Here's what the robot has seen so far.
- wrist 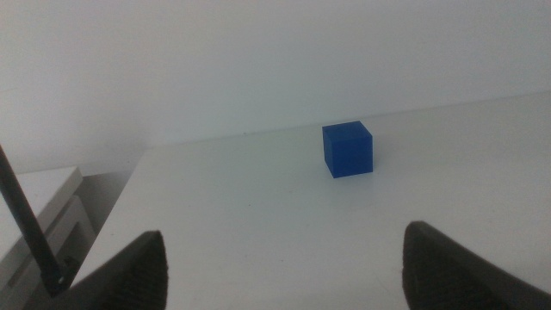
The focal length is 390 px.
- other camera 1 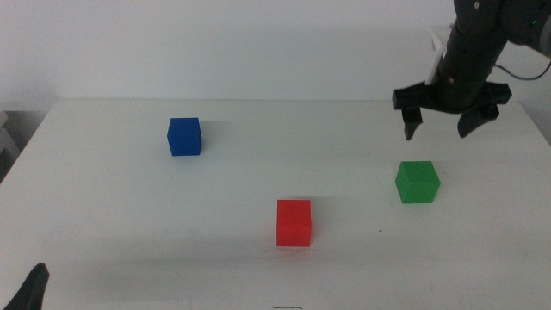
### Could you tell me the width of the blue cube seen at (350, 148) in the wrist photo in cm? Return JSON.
{"result_cm": 6.1}

